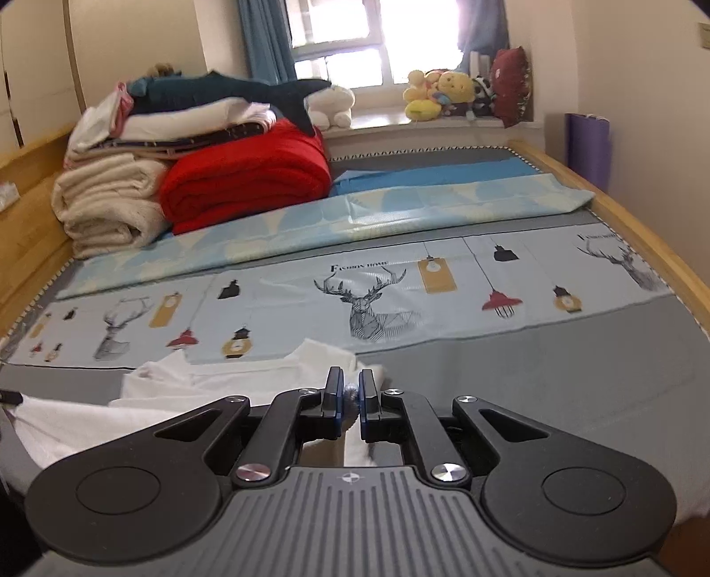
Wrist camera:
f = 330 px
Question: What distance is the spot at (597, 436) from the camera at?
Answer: 31.2 centimeters

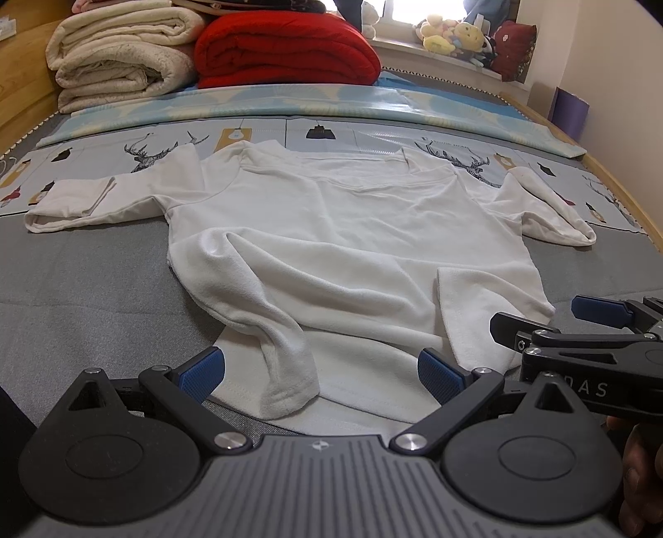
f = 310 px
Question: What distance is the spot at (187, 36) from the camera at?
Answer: 65.5 centimeters

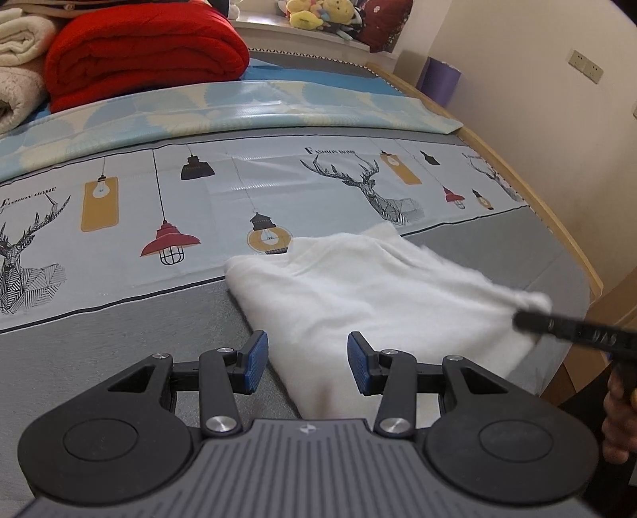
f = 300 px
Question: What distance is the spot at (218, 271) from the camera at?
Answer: 34.6 centimeters

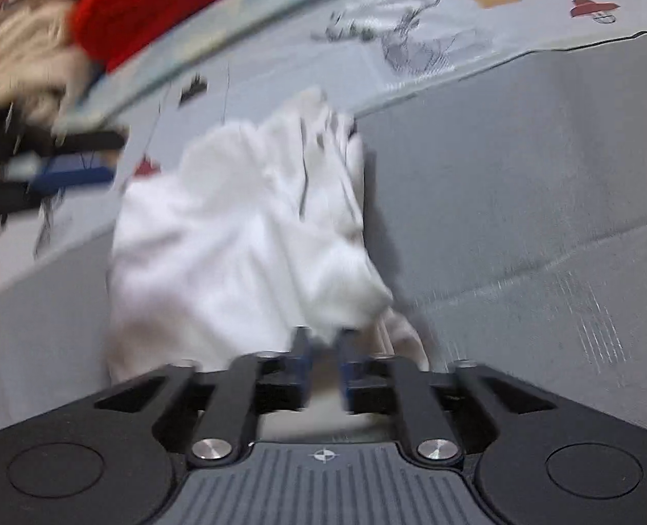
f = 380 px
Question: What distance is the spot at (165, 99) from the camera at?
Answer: 54.6 centimeters

